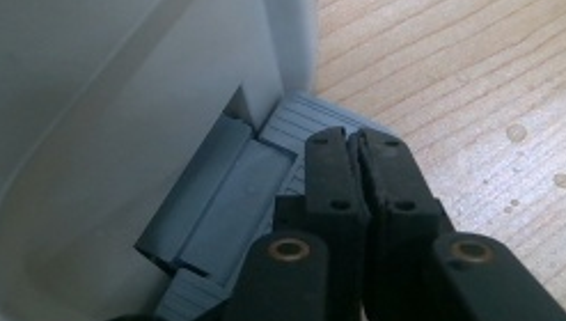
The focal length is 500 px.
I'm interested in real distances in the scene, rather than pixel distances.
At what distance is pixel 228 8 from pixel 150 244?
0.154 feet

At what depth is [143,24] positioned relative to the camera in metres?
0.06

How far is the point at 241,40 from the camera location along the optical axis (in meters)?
0.09

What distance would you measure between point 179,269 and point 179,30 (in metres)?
0.05

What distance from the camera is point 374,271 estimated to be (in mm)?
79

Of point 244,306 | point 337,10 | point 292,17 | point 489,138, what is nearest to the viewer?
point 244,306

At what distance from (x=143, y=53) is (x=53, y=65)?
0.01 meters

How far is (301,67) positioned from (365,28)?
5.4 centimetres

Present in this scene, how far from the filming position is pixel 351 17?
0.521 ft

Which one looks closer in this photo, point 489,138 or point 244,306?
point 244,306

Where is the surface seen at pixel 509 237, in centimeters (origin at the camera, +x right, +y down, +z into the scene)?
(5.5, 1.9, 11.9)

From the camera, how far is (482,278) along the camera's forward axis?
63 mm

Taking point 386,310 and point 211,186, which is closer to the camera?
point 386,310

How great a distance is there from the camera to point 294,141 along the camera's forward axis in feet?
0.36

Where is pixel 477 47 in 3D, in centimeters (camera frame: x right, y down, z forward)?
(5.9, -3.4, 14.7)

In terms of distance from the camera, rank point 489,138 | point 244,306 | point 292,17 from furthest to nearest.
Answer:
point 489,138, point 292,17, point 244,306

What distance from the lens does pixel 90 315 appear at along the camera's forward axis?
0.267 feet

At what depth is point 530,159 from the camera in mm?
128

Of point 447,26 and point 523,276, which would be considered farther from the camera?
point 447,26

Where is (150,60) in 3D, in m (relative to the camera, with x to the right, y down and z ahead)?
(-0.018, -0.013, 0.067)

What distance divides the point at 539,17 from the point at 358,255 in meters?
0.12

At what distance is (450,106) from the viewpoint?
138 millimetres
